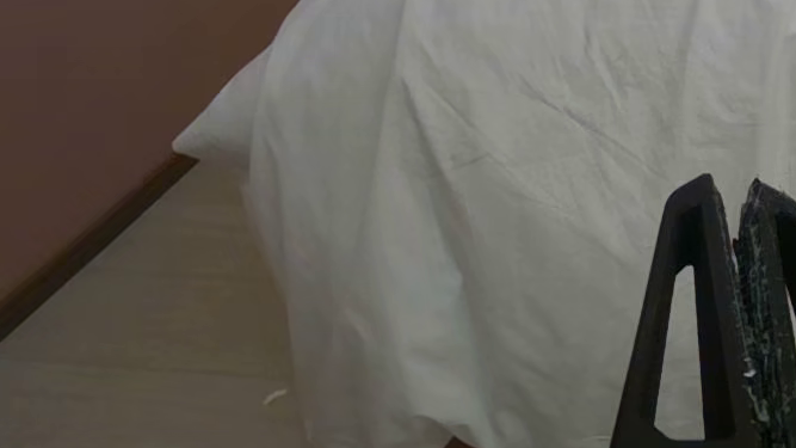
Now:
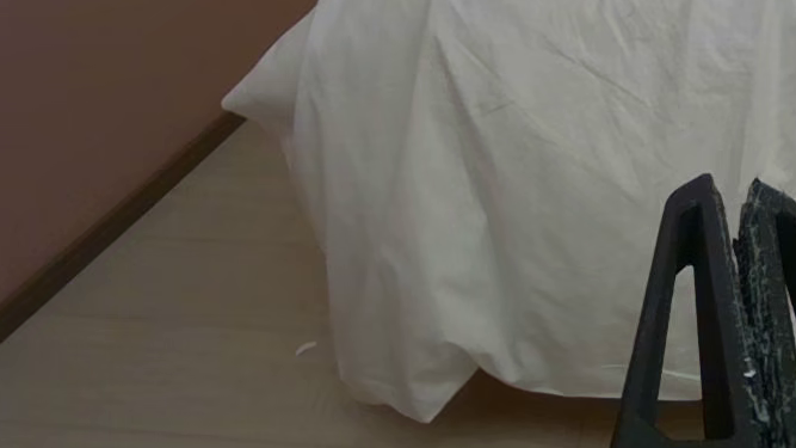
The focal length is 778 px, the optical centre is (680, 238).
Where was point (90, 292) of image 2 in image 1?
[45, 332]
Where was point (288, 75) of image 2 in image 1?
[242, 118]
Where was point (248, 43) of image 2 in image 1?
[223, 61]
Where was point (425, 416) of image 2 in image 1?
out of view
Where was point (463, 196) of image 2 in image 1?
[435, 255]
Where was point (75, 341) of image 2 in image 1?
[26, 388]
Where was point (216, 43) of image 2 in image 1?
[188, 62]
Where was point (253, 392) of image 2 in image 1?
[216, 447]
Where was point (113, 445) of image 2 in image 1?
out of view
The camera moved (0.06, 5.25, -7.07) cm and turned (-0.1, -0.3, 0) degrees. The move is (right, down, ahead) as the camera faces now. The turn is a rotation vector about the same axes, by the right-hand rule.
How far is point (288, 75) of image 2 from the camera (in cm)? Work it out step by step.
In image 1: (242, 118)
Lens distortion: small
With the camera's turn undone = (242, 118) rotated by (0.1, 0.3, 0) degrees = (247, 117)
Disparity in y = 117 − 75 = 42 px
Pixels from centre = 117 − 238 = -121 px
Depth = (focal length × move down − pixels from centre × move ahead) ÷ disparity = (778 × 5.25 − (-121) × (-7.07)) ÷ 42 = (4084.5 − 855.47) ÷ 42 = 3229.03 ÷ 42 = 76.9 cm
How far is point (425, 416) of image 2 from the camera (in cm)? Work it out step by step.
In image 1: out of view, so can't triangulate
Depth by eye ≈ 81.2 cm
